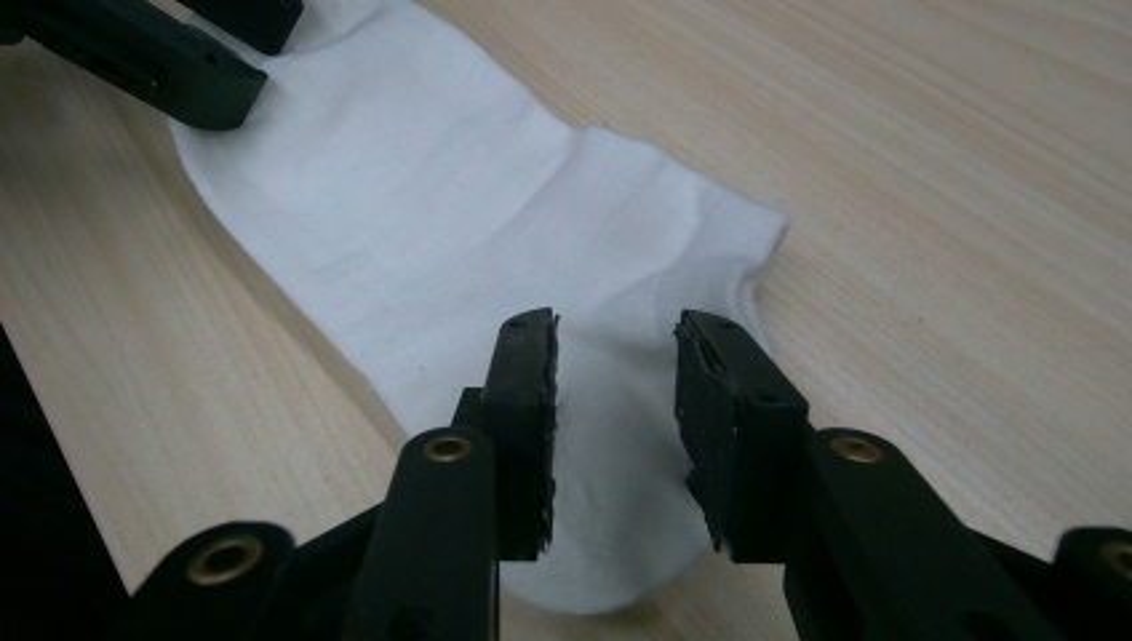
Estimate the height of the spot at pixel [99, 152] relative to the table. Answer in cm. ~0 cm
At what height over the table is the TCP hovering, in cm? ~2 cm
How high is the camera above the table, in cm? ~12 cm
